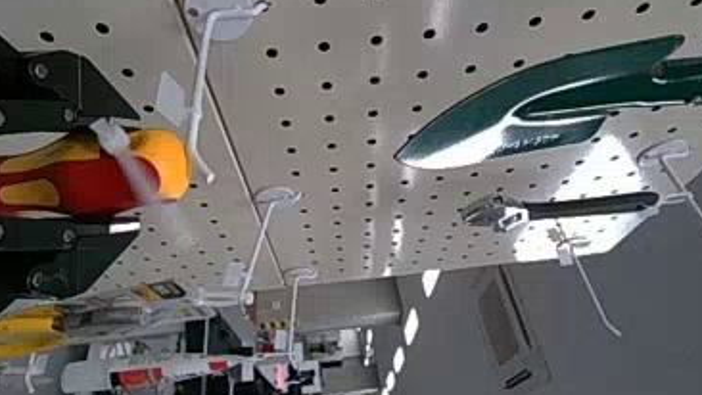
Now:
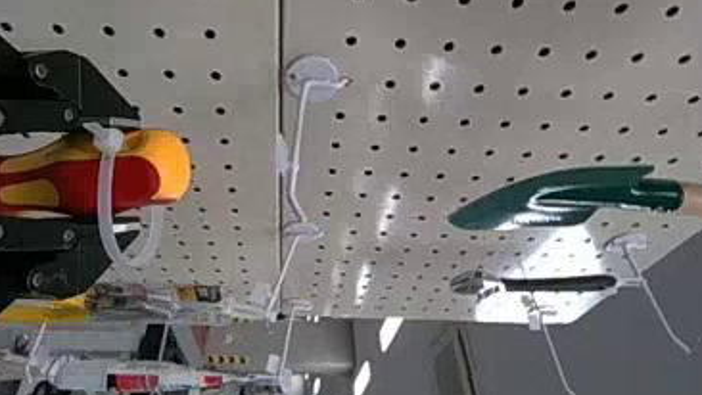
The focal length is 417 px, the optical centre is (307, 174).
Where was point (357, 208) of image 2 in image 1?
[330, 161]
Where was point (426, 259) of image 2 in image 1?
[427, 207]
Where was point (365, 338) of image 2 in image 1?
[409, 285]
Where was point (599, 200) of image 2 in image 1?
[608, 101]
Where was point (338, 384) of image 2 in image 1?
[390, 332]
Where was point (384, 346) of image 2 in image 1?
[428, 290]
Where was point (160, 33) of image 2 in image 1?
out of view
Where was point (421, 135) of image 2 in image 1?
[378, 60]
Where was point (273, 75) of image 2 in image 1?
[173, 17]
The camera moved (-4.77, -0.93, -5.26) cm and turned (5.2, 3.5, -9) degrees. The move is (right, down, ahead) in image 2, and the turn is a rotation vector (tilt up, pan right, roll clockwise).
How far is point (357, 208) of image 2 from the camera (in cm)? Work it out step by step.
In image 1: (330, 161)
Lens distortion: small
Corrected for the turn = (330, 161) rotated by (-5.2, -3.5, 9) degrees = (303, 200)
Parallax in x = 303 − 357 = -54 px
Pixels from centre = 303 − 307 = -4 px
Depth = (focal length × move right − pixels from centre × move ahead) ÷ parallax = (417 × (-4.77) − (-4) × (-5.26)) ÷ (-54) = (-1989.09 − 21.04) ÷ (-54) = -2010.13 ÷ (-54) = 37.2 cm
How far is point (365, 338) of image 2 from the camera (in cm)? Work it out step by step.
In image 1: (409, 285)
Lens distortion: small
Corrected for the turn = (409, 285) rotated by (-5.2, -3.5, 9) degrees = (363, 338)
Parallax in x = 363 − 365 = -2 px, too small to triangulate
Depth by eye ≈ 476.0 cm
